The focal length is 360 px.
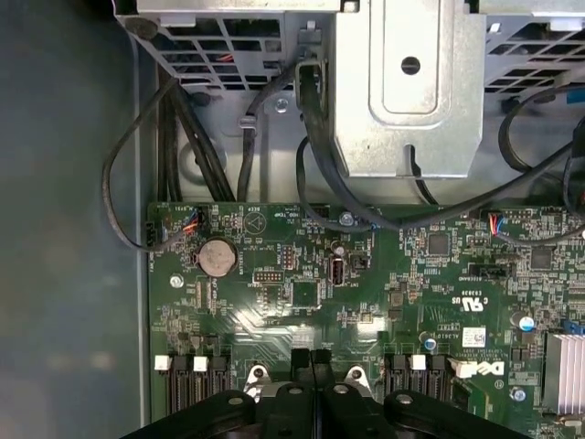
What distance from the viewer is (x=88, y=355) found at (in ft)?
0.49

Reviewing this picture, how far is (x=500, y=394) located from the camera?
0.676 ft

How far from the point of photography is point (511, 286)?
0.20 meters

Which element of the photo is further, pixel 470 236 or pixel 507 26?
pixel 470 236

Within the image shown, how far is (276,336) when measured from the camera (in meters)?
0.20

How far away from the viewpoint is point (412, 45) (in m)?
0.12

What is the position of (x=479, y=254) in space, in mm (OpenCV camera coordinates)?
(106, 17, 201)

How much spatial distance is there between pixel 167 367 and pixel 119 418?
0.03 metres

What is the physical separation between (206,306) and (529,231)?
186 mm

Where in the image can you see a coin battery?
(218, 257)

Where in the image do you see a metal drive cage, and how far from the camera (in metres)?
(409, 91), 0.116 metres

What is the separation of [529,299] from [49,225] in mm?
235

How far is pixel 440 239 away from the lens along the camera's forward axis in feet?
0.66

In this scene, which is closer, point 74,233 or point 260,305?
point 74,233

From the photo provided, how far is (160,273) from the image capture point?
203 mm

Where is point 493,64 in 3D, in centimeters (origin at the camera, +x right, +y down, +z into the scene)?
(9.0, -7.0, 15.9)

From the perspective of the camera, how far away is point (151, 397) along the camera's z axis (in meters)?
0.21

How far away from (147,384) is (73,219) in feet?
0.38
